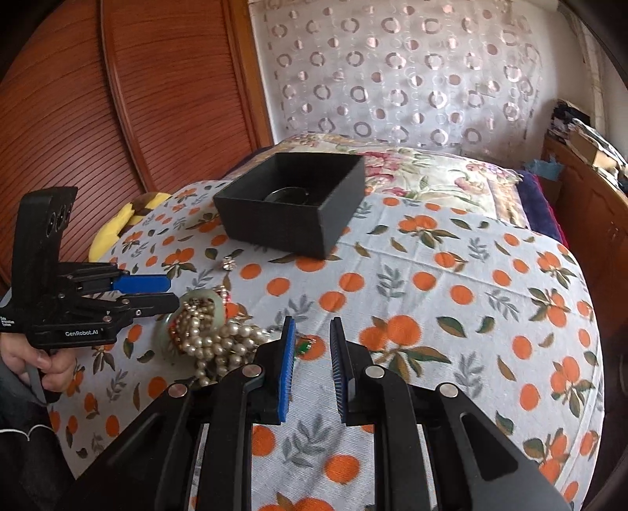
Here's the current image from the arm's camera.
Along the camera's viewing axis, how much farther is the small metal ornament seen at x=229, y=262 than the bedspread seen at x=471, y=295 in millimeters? Approximately 61 mm.
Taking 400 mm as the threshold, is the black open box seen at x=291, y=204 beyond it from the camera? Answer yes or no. No.
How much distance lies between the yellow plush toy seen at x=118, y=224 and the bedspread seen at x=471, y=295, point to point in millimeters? Approximately 724 mm.
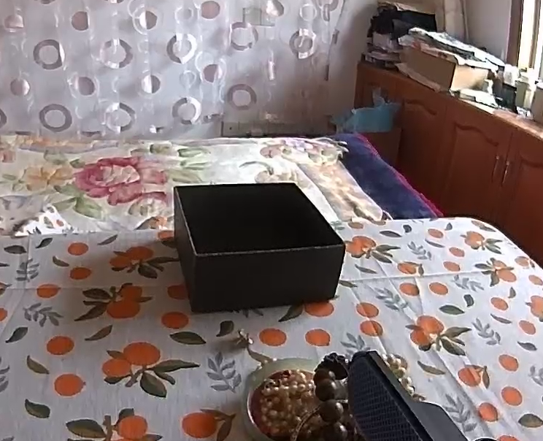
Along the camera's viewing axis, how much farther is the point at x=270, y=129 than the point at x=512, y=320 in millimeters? Approximately 1952 mm.
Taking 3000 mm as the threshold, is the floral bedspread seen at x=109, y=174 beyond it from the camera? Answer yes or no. No.
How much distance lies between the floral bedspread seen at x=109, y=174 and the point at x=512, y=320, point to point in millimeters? Approximately 1117 mm.
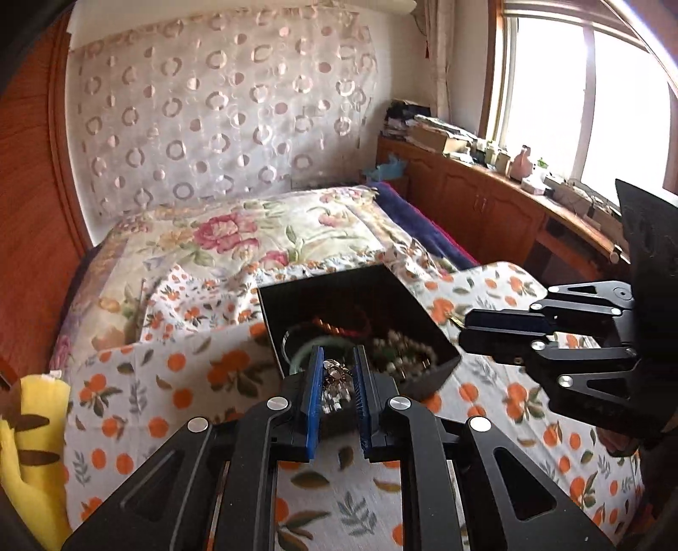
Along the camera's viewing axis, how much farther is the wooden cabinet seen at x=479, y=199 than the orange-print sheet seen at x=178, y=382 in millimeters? Approximately 1089 mm.
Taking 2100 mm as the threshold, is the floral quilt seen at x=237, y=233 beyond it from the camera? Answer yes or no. No.
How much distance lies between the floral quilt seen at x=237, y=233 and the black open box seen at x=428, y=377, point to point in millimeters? Approximately 929 mm.
